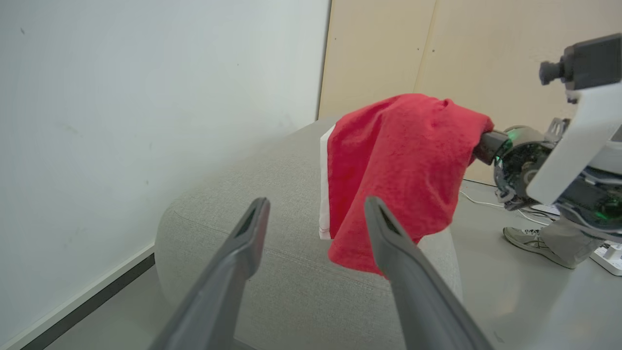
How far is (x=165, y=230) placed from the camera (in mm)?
435

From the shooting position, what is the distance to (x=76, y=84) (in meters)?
0.43

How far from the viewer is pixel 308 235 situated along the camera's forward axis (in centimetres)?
38.8

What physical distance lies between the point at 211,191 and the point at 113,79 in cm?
32.9

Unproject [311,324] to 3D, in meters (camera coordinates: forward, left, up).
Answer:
(0.355, -0.001, -0.211)

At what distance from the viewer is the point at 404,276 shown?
69 mm

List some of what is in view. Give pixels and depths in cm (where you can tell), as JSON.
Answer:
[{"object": "white power strip", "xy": [612, 253]}, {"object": "hanging garment", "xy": [398, 160], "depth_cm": 18.9}]

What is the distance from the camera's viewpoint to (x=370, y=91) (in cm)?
157.1

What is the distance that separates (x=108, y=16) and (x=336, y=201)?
592 mm

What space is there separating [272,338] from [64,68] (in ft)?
2.01

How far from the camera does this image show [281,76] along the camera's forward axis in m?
1.14

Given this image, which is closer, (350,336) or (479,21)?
(350,336)

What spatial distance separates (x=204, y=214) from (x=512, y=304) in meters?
0.95

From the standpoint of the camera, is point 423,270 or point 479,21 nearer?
point 423,270

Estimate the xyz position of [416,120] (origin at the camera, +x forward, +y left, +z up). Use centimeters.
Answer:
(18.8, -8.4, 5.1)

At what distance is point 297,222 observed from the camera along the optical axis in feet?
1.33

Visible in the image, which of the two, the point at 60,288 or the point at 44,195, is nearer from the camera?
the point at 44,195

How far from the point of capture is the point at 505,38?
1.28 meters
